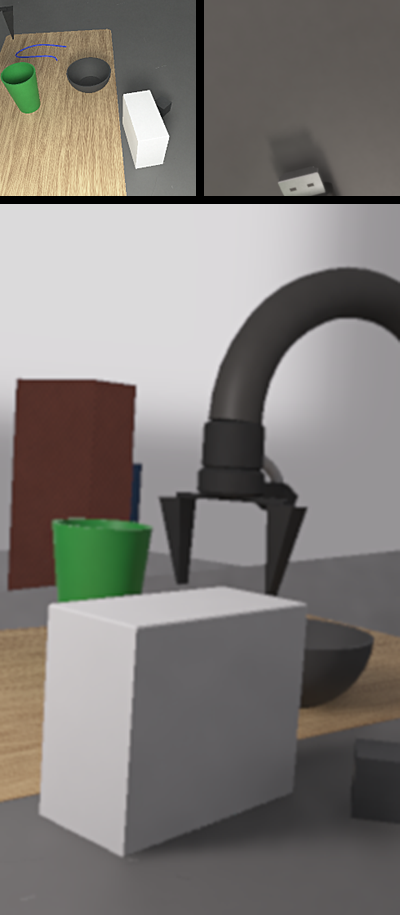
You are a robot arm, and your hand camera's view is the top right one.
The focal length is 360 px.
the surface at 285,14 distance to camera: 4.0 in
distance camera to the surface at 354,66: 4.2 in
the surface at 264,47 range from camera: 4.2 in
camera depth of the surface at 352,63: 4.2 in
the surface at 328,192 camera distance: 4.7 in
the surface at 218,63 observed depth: 4.3 in
